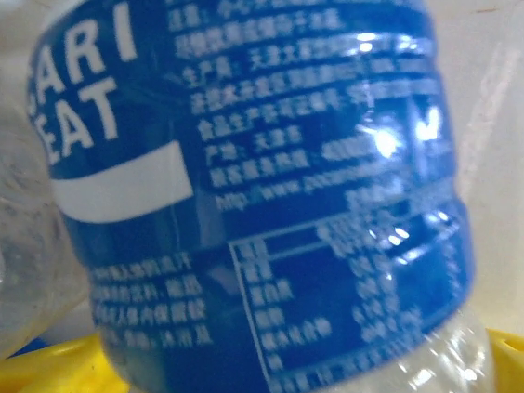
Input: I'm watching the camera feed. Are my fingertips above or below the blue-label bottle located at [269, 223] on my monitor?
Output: below
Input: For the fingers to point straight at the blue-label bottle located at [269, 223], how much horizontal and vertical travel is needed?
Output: left: 0.4 centimetres and up: 4.7 centimetres
